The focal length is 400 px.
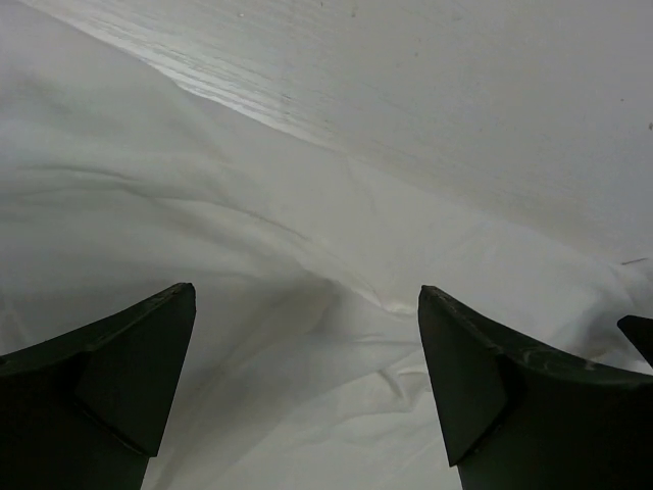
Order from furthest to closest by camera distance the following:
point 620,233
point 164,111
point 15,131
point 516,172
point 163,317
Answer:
point 620,233
point 516,172
point 164,111
point 15,131
point 163,317

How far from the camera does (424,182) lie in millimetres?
238

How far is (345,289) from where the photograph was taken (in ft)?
0.734

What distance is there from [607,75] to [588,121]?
0.040m

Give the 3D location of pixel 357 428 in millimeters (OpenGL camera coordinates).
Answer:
(24, -110, -246)

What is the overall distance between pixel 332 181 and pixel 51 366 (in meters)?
0.157

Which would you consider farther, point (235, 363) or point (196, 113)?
point (235, 363)

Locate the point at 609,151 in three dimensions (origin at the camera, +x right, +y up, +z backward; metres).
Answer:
(0.238, 0.080, -0.324)

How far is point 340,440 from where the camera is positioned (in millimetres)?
241

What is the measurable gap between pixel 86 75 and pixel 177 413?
152 millimetres

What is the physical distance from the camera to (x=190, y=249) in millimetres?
181

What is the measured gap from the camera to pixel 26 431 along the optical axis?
0.217 feet

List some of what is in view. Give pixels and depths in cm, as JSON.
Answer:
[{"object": "cloth", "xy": [307, 388], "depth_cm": 22.3}]

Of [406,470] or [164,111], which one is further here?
[406,470]

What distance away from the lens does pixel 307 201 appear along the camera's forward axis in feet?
0.668

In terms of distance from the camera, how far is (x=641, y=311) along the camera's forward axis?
400mm

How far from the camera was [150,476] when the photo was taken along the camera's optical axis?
189 mm

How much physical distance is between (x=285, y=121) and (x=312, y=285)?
3.30 inches
